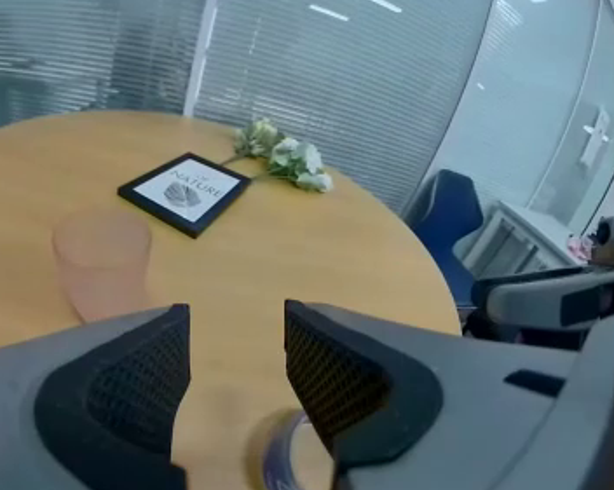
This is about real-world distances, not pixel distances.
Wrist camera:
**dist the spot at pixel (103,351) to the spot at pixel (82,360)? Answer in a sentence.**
In the real scene, the spot at pixel (103,351) and the spot at pixel (82,360) are separated by 0.7 centimetres, point to point.

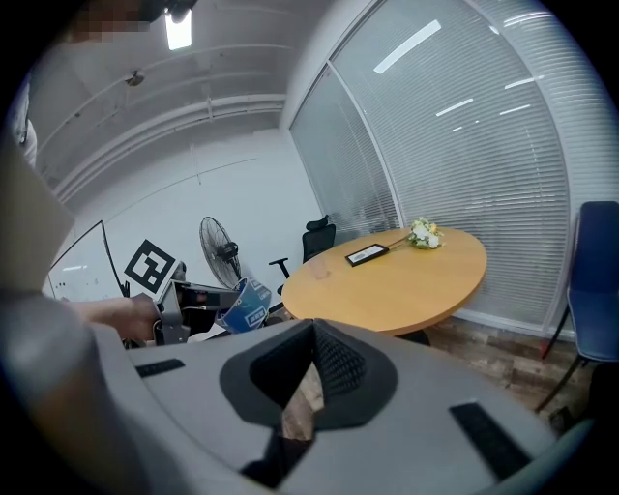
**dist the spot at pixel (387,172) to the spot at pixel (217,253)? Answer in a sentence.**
In the real scene, the spot at pixel (387,172) and the spot at pixel (217,253) are separated by 168.8 centimetres, point to point.

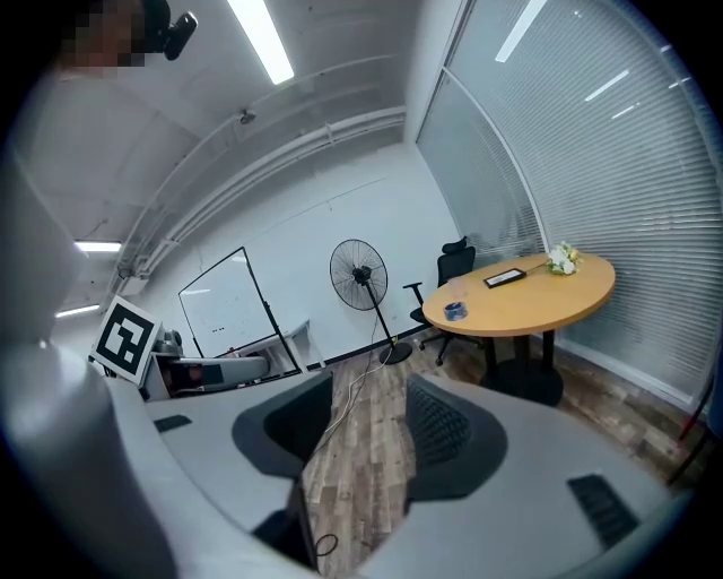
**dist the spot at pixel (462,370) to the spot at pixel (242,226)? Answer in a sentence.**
In the real scene, the spot at pixel (462,370) and the spot at pixel (242,226) are separated by 328.3 centimetres, point to point.

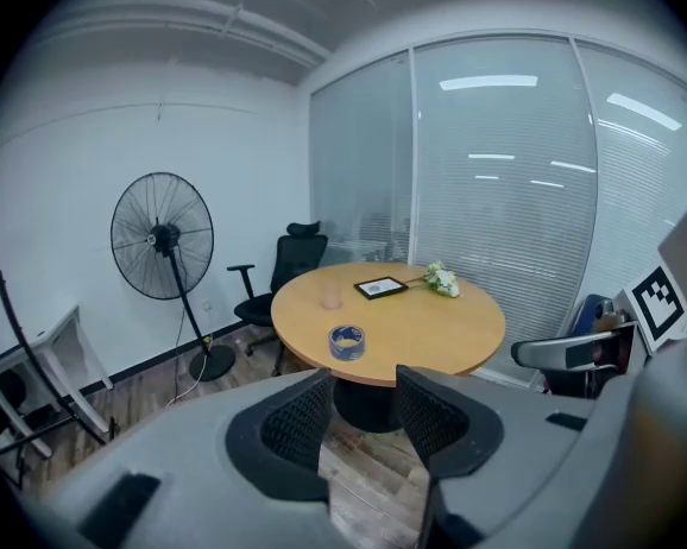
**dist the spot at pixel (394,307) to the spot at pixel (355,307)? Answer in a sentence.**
In the real scene, the spot at pixel (394,307) and the spot at pixel (355,307) are separated by 14.1 centimetres, point to point.

